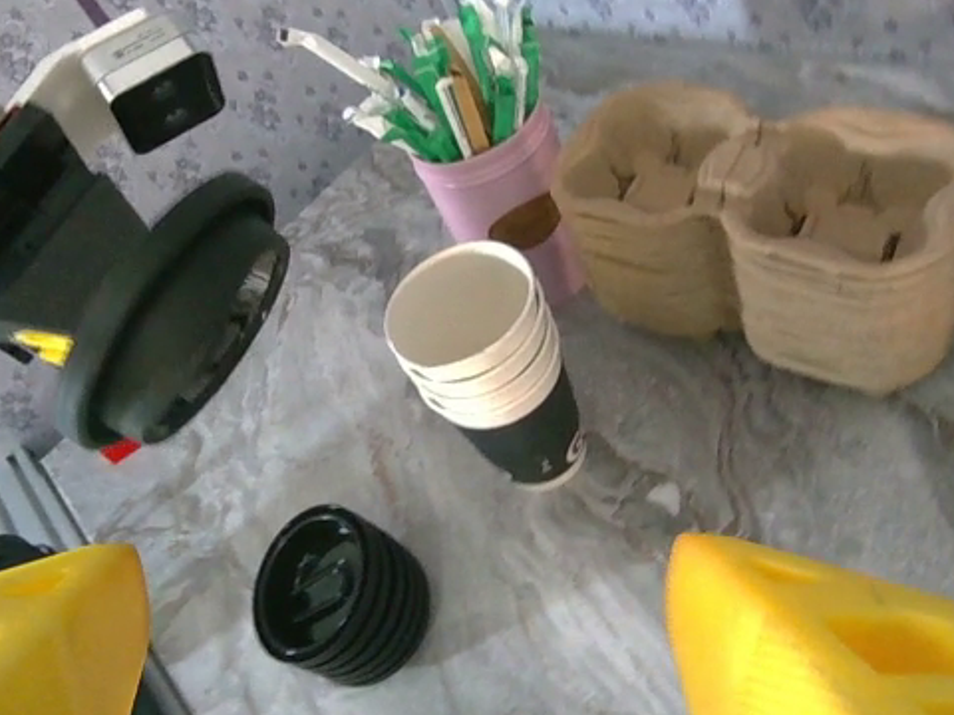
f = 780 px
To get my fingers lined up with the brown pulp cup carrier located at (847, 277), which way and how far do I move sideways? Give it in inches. 8.2 in to the right
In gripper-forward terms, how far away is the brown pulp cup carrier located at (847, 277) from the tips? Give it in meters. about 0.255 m
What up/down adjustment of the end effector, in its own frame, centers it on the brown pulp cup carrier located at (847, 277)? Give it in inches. 3.1 in down
